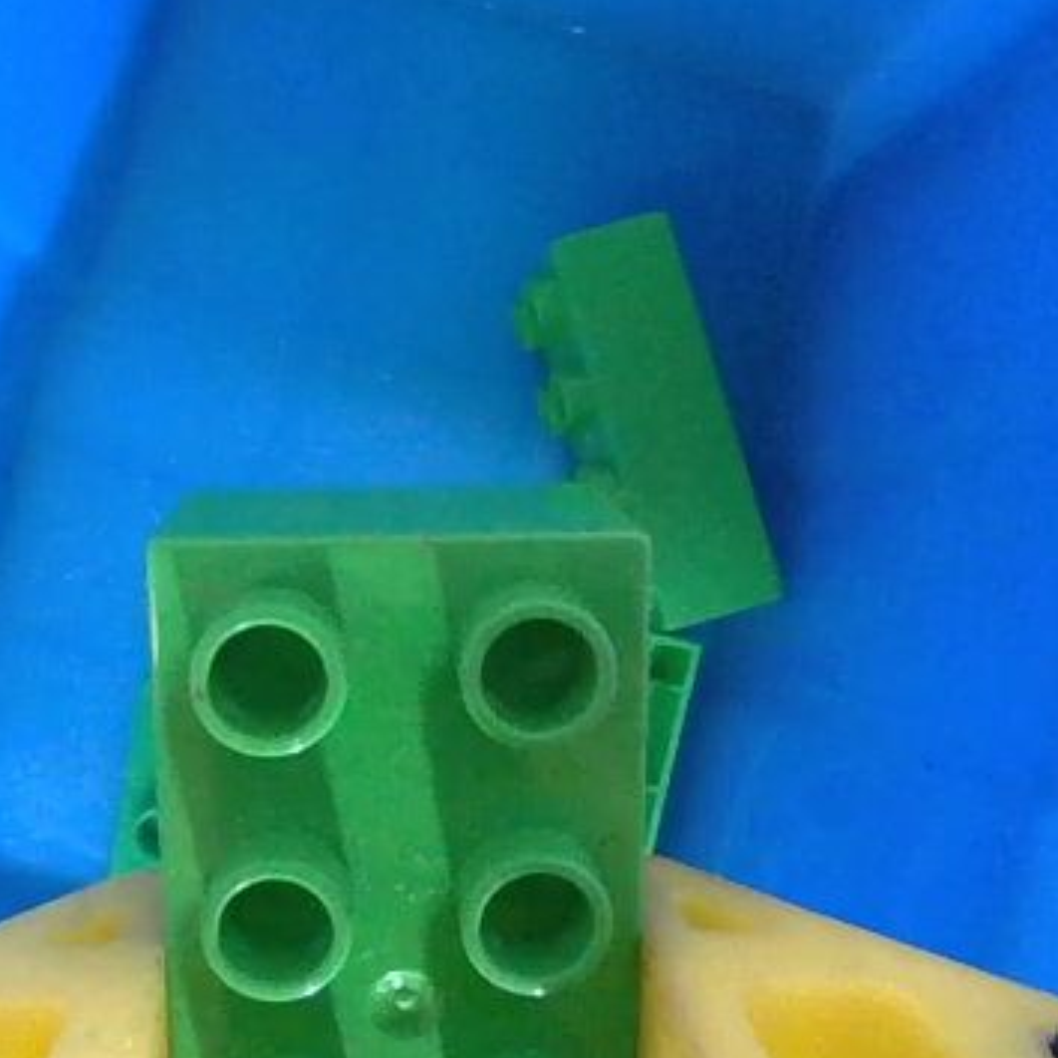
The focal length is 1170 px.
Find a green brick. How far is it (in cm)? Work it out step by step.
Position in the image: (401, 685)
Edge pixels: (167, 841), (642, 833)
Span in the image = √((642 - 167)² + (841 - 833)²) = 475 px
Physical span ≈ 3.1 cm
Distance from the camera = focal length · physical span / span in the image = 1170 · 3.1 / 475 = 7.6 cm
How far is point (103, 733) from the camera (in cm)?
20.7
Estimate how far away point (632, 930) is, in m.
0.076
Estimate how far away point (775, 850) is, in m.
0.152
